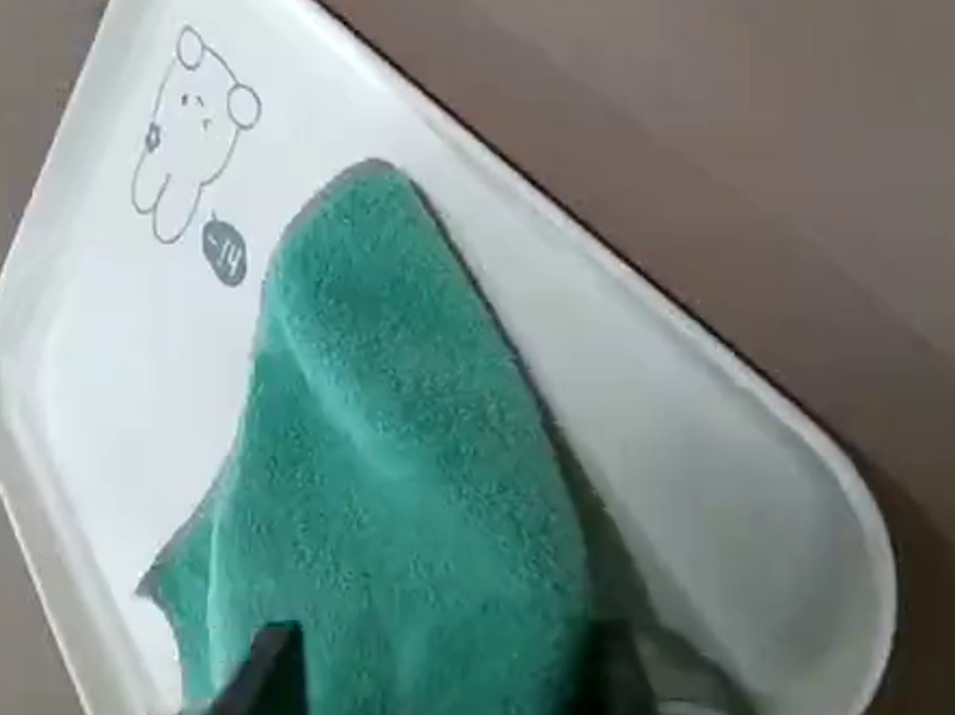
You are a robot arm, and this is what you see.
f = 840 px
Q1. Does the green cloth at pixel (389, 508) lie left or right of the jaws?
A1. Left

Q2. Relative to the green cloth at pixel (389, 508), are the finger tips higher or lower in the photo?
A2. Lower

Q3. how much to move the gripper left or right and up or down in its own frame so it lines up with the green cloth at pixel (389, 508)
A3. Left: 0.5 in, up: 0.9 in

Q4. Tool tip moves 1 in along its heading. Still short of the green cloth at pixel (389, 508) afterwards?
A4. No

